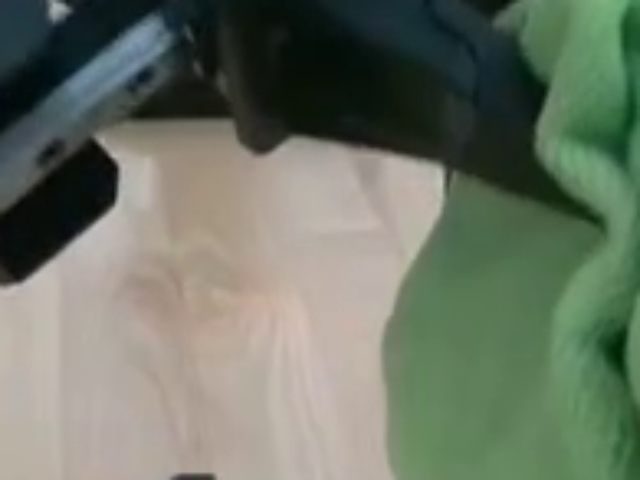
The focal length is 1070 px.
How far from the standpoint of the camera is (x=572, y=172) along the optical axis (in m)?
0.164

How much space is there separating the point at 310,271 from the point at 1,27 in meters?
0.270

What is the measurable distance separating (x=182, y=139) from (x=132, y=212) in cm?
7.2

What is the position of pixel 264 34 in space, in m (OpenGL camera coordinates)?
(-0.009, 0.035, -0.188)

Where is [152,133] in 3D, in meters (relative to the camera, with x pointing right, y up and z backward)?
(-0.081, 0.051, -0.527)

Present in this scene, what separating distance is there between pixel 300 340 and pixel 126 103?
0.213m

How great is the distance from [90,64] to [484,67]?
0.067m

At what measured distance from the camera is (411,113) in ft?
0.627

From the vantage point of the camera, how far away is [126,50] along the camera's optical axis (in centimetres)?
18.9

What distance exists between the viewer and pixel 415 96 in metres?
0.186

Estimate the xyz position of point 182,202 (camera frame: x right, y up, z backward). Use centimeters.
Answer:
(-6.0, 1.6, -47.4)

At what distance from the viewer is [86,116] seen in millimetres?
188

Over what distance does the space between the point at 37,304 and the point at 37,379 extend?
4.5cm

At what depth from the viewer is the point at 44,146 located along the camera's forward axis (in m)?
0.184

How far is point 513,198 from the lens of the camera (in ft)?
0.619

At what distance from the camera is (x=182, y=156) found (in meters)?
0.510

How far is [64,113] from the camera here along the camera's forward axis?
18.5cm

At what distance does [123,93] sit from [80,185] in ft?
0.096
